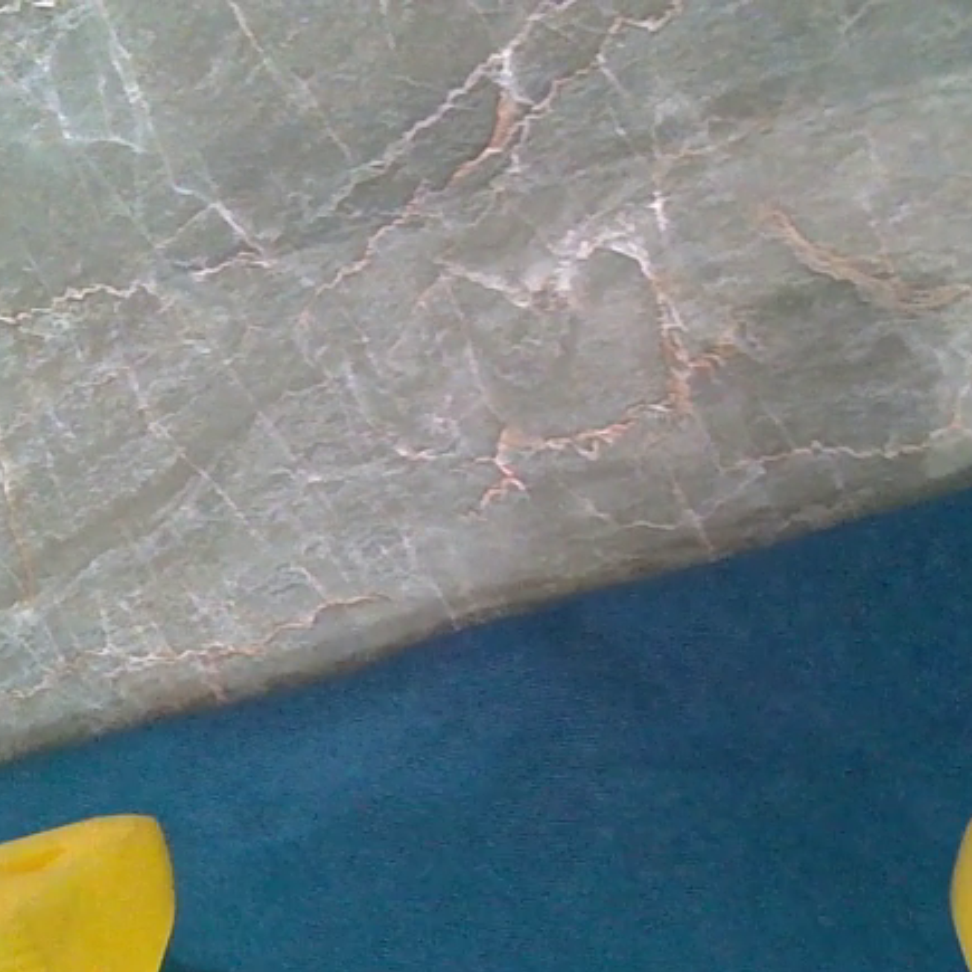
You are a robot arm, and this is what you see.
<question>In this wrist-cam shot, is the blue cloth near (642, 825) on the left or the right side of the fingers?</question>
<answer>Going by the photo, right.</answer>
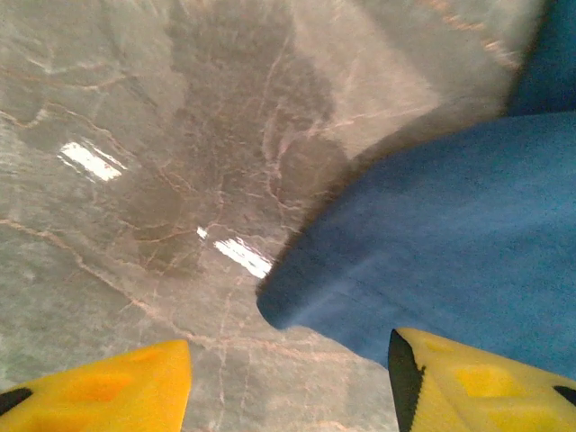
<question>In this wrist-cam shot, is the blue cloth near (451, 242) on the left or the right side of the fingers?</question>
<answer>Going by the photo, right.</answer>
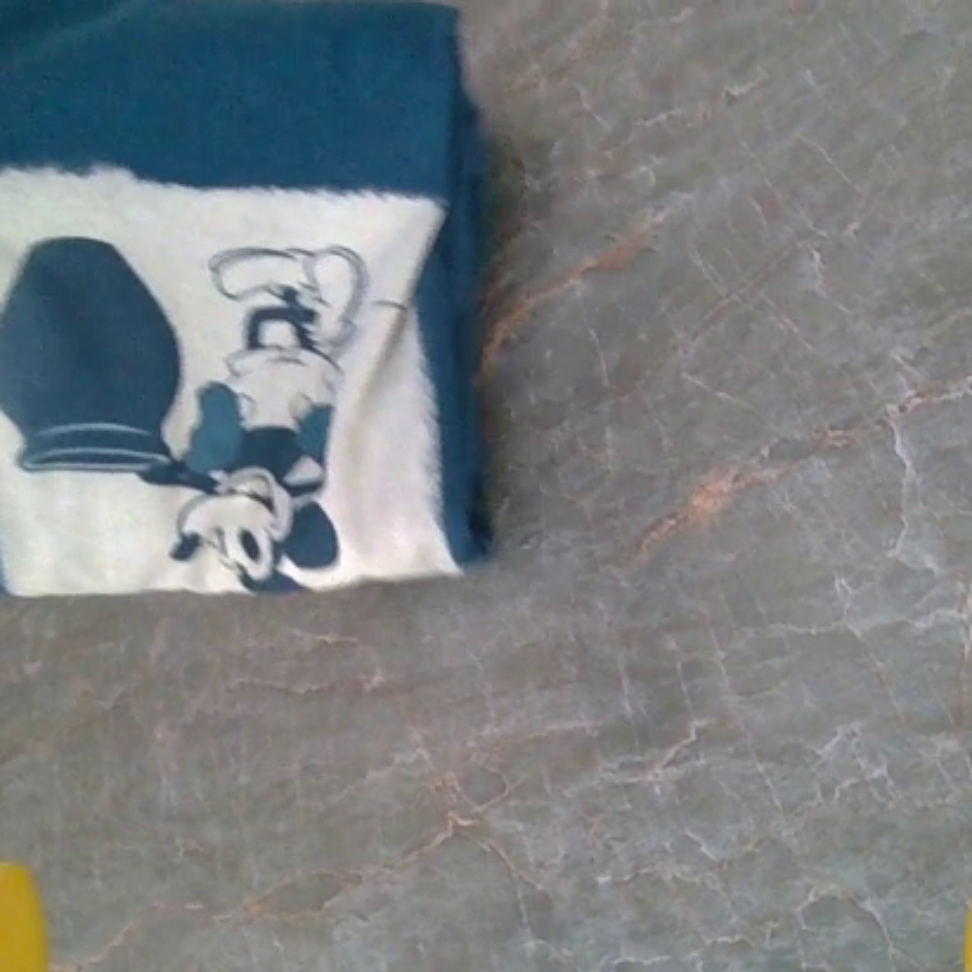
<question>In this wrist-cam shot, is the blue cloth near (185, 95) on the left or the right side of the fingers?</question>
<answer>Going by the photo, left.</answer>
